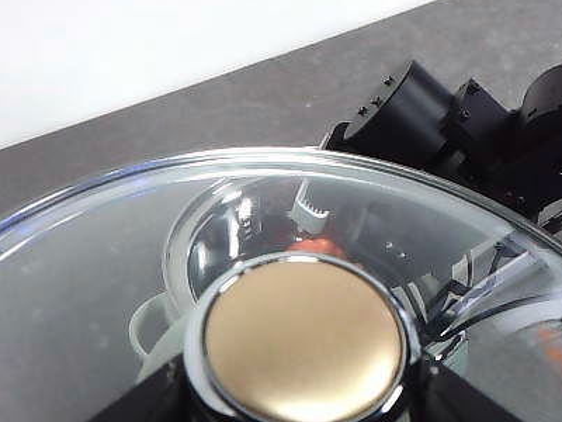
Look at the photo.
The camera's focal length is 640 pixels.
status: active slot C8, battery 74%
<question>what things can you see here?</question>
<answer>there's a clear glass lid with a round tan-topped knob, a pale cup-like thing with a handle, something reddish-orange, a white piece with ridges, and some black robot hardware on a grey surface.</answer>
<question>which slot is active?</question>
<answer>the active slot is C8.</answer>
<question>Tell me the distance from the viewpoint to the round knob located at (305, 345).</question>
<answer>Roughly 0.111m.</answer>
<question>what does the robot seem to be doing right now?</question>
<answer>it looks like it's holding or moving a glass lid by its knob.</answer>
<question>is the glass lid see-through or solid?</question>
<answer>it's see-through, so you can make out things behind it.</answer>
<question>Compare the depth of point (173, 357) and point (395, 101). Which is farther?</question>
<answer>Point (395, 101) is further.</answer>
